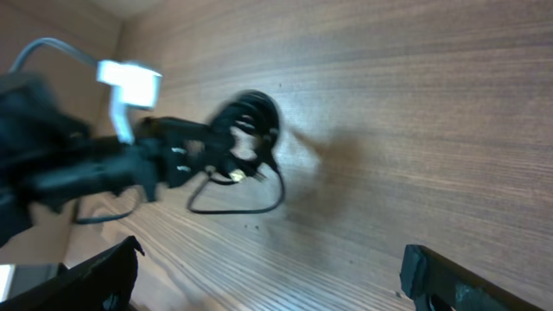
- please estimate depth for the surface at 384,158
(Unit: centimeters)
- 33.0 cm
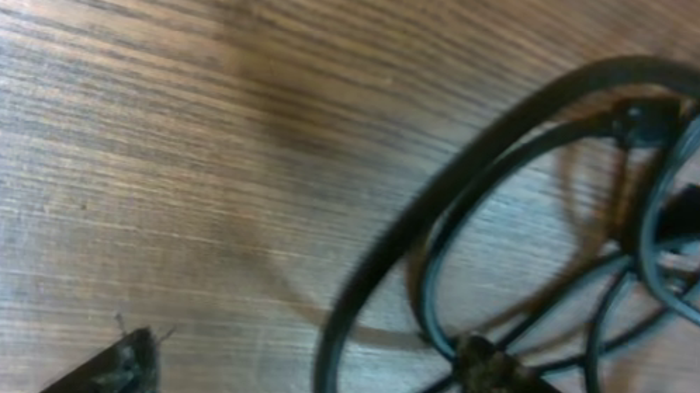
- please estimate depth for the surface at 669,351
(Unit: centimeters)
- 21.0 cm
